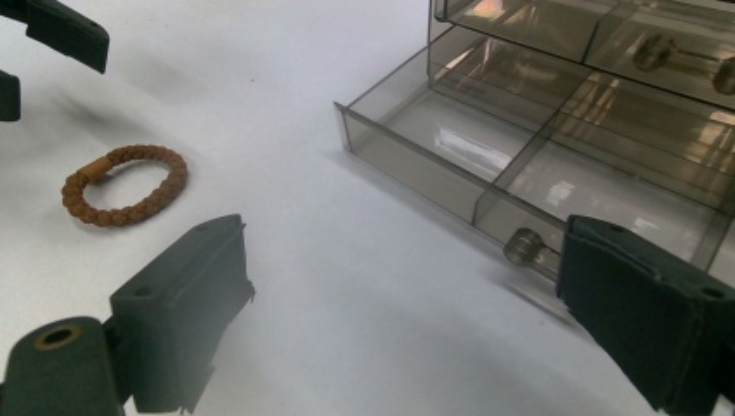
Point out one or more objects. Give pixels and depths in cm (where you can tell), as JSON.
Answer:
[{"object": "pulled-out bottom drawer", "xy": [486, 151], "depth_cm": 18.6}, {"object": "hair tie", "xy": [125, 184]}]

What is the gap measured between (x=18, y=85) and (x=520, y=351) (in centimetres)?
22.0

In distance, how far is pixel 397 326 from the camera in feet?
0.447

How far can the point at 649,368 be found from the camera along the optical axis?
0.068m

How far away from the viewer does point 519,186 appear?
171mm

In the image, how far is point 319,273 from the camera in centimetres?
15.3

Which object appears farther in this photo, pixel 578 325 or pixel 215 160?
pixel 215 160

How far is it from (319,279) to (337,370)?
0.118 feet

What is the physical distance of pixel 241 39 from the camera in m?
0.284

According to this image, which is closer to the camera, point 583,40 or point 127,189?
point 583,40

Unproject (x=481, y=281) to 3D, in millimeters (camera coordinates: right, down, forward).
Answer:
(44, 28, 144)

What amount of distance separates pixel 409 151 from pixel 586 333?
0.092 meters

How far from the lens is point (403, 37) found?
0.263 m

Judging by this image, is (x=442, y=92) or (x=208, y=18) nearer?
(x=442, y=92)

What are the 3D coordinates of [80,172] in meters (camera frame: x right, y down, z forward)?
(-0.140, -0.018, 0.183)

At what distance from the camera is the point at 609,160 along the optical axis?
17.5cm

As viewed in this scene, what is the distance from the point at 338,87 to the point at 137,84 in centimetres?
14.4

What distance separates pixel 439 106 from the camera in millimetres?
211
